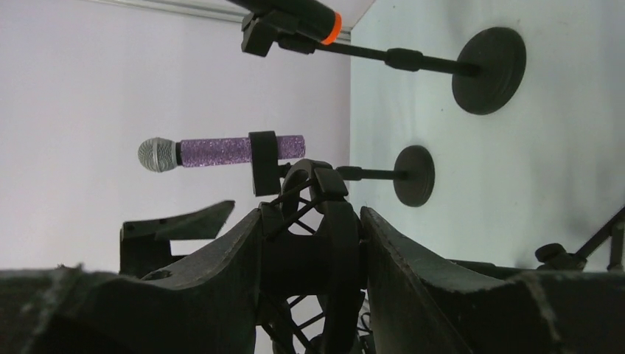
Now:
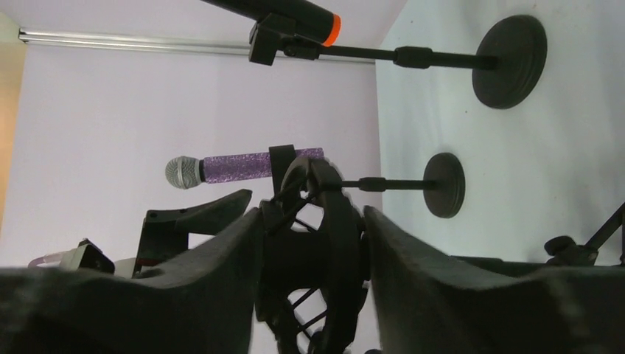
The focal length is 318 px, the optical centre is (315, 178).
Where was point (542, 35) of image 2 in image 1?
[522, 50]
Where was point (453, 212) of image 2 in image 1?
[421, 202]
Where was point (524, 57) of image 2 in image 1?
[504, 70]
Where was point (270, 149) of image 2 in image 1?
[251, 134]
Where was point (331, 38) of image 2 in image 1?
[331, 37]
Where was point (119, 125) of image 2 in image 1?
[69, 87]
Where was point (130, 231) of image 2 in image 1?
[86, 205]
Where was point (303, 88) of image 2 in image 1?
[275, 62]
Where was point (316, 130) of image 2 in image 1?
[287, 107]
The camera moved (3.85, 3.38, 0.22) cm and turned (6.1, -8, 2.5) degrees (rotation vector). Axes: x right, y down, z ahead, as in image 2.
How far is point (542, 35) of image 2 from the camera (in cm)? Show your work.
Match in image 1: (522, 50)
Lens distortion: small
Without the rotation = (522, 50) rotated by (-6.1, 8, -2.5) degrees = (576, 66)
Shift in x = 576 - 542 = 34 px
Pixels from centre = 576 - 315 = 261 px
Depth = (focal length * move right - pixels from centre * move ahead) / shift = (318 * 3.85 - 261 * 0.22) / 34 = (1224.3 - 57.42) / 34 = 1166.88 / 34 = 34.3 cm
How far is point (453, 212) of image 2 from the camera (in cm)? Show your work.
Match in image 1: (421, 202)
Lens distortion: small
Without the rotation = (421, 202) rotated by (-6.1, 8, -2.5) degrees = (477, 233)
Shift in x = 477 - 453 = 24 px
Pixels from centre = 477 - 315 = 162 px
Depth = (focal length * move right - pixels from centre * move ahead) / shift = (318 * 3.85 - 162 * 0.22) / 24 = (1224.3 - 35.64) / 24 = 1188.66 / 24 = 49.5 cm
